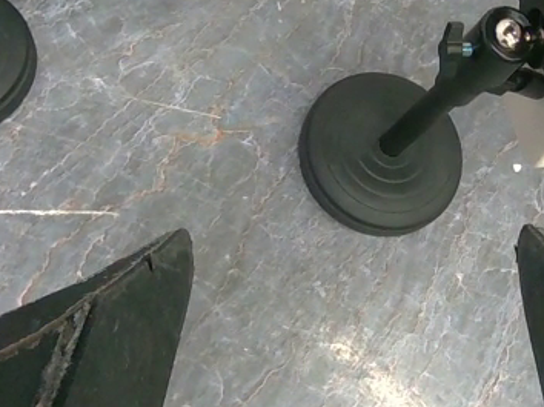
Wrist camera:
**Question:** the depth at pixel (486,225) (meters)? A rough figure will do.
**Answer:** 0.40

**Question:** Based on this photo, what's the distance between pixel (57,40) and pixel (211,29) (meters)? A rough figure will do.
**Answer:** 0.10

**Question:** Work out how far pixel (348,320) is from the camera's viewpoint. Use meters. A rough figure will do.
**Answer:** 0.37

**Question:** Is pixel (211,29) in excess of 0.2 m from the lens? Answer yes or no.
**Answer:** Yes

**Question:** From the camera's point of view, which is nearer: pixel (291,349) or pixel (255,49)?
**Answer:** pixel (291,349)

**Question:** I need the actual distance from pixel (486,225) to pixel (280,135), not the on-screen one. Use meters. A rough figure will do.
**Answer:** 0.15

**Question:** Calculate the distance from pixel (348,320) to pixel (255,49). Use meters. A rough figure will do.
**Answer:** 0.19

